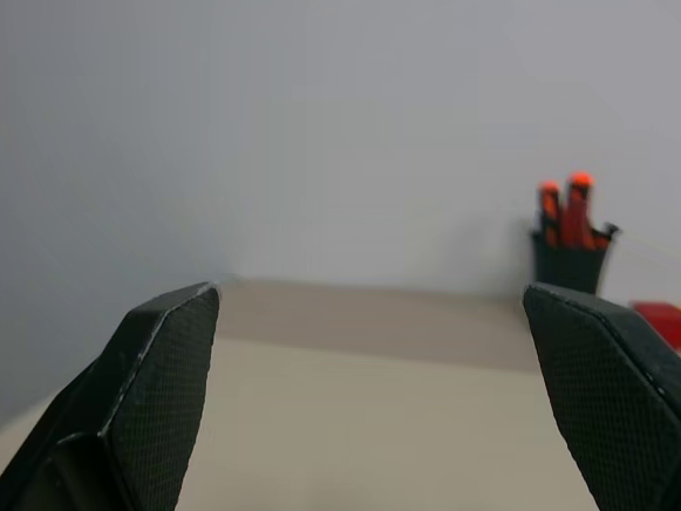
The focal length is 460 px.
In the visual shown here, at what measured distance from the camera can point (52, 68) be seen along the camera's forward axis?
29.41 inches

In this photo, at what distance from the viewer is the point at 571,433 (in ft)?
0.269

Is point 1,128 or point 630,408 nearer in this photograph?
point 630,408

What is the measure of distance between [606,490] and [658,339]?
2.5cm

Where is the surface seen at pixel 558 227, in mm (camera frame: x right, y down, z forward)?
(228, -29, 487)

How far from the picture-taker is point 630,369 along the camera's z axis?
6.6 centimetres

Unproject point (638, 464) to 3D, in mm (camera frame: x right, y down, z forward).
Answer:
(41, 29, 64)

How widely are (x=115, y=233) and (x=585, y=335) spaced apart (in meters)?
0.831

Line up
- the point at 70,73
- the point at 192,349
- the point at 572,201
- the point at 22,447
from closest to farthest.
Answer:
1. the point at 22,447
2. the point at 192,349
3. the point at 572,201
4. the point at 70,73

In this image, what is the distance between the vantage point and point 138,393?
62mm

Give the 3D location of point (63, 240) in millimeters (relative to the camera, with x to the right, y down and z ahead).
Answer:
(-498, -27, 810)

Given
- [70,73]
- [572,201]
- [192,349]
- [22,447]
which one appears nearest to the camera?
[22,447]

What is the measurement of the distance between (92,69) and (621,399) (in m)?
0.876

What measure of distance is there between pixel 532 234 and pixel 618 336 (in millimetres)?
476

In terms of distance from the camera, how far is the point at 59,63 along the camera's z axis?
74.5cm

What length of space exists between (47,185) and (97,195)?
0.101 meters

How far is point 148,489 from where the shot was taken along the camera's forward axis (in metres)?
0.064

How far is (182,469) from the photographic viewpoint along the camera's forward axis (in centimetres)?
7.6

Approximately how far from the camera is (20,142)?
777mm

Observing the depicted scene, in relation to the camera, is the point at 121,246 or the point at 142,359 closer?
the point at 142,359

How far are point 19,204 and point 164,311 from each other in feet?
3.038

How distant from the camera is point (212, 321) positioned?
98 mm

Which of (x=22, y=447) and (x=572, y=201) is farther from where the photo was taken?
(x=572, y=201)
